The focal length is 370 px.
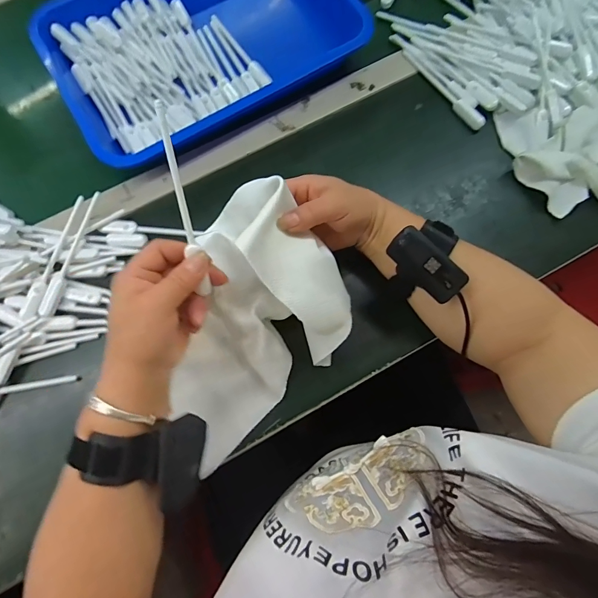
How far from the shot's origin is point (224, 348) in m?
0.369

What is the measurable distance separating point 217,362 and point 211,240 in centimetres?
12.3

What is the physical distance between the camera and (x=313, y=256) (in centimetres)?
33.0

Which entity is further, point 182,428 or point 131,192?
point 131,192

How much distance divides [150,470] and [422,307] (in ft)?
0.920

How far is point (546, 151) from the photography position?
42.0cm

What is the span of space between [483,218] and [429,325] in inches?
5.89

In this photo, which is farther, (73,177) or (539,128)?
(73,177)

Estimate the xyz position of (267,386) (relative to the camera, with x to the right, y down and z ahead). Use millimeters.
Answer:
(-31, 87, 364)

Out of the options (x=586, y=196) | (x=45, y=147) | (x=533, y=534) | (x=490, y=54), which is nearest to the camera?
(x=533, y=534)

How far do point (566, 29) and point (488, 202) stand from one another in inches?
9.27

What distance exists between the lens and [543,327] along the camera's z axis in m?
0.309

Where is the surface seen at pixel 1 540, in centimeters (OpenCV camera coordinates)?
(-28.5, 23.1, 35.1)

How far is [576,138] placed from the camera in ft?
1.355

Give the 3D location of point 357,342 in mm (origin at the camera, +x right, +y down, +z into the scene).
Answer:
(67, 50, 417)

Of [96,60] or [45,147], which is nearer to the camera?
[96,60]

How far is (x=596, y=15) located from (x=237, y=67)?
439mm

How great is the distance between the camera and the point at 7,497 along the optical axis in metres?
0.361

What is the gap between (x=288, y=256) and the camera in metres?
0.315

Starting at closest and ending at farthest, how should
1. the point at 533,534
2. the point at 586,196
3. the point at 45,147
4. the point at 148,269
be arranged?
1. the point at 533,534
2. the point at 148,269
3. the point at 586,196
4. the point at 45,147

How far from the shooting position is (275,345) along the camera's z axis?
14.12 inches

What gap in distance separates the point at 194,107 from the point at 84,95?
0.138m

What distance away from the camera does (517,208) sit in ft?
1.381
